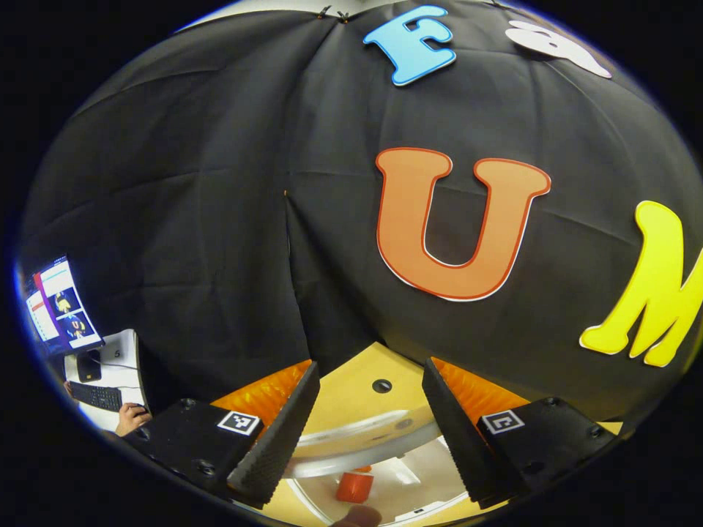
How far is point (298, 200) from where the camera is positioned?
587 mm

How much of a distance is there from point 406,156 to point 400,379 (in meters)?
0.625

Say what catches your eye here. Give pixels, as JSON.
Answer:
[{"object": "garbage bin", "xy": [415, 476]}, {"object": "pop can", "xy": [355, 487]}]

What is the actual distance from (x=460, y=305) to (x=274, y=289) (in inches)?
20.87

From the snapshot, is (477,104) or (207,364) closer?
(477,104)

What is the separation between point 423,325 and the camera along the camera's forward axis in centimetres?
44.5

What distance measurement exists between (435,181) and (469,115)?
0.152 m

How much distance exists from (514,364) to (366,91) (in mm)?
700

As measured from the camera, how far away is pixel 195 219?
1.761 ft

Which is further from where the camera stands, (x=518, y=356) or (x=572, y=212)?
(x=518, y=356)

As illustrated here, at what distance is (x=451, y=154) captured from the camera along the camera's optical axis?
0.320 metres

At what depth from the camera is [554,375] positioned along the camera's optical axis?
0.256 metres

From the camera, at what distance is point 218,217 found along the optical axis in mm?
564

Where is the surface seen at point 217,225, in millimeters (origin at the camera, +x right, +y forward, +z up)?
(-375, 571, 122)

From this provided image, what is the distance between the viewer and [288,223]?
0.631 m

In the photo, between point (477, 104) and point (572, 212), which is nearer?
point (572, 212)

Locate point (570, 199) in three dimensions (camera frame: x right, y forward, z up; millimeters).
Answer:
(303, 209, 108)

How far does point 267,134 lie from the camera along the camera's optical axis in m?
0.537
